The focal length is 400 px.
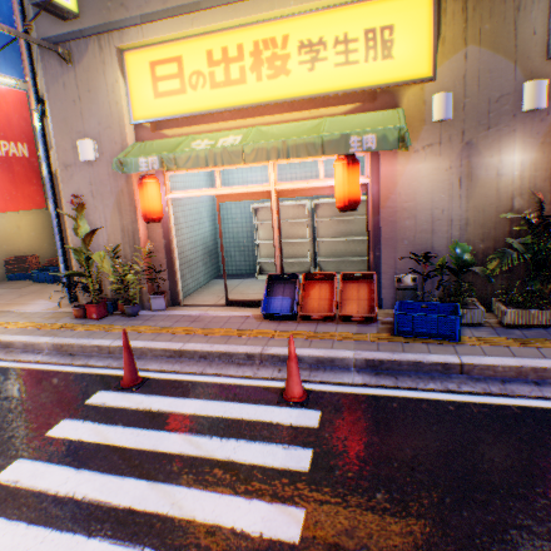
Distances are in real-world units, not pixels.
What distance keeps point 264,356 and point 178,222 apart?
14.5 ft

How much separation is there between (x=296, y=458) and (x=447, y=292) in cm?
470

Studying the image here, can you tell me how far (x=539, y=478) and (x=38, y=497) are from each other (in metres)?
4.58

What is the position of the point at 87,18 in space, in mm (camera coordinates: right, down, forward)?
(-3715, -5066, 7454)

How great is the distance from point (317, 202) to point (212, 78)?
400cm

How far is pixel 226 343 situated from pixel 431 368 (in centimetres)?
308

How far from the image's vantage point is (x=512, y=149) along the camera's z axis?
675cm

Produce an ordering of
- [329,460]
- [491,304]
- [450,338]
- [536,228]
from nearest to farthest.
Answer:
[329,460], [450,338], [536,228], [491,304]

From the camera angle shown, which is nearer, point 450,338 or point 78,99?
point 450,338

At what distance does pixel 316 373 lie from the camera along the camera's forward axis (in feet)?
19.2

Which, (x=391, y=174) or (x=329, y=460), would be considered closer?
(x=329, y=460)

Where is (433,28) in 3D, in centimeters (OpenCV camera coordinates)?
(247, -391, 643)

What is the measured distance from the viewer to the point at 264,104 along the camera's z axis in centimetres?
725

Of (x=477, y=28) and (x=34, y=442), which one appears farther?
(x=477, y=28)

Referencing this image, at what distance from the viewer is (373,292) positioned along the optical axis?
7.54 m

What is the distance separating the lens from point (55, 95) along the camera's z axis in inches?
314

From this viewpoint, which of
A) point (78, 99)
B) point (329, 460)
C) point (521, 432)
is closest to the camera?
point (329, 460)

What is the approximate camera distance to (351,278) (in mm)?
7766

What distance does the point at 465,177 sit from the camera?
23.0 ft

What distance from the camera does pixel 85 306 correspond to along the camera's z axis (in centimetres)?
842

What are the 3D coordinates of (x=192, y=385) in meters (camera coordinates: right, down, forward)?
(-1.21, 1.56, 5.72)

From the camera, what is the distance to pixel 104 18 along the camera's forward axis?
738 centimetres

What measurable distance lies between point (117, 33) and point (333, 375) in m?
7.40
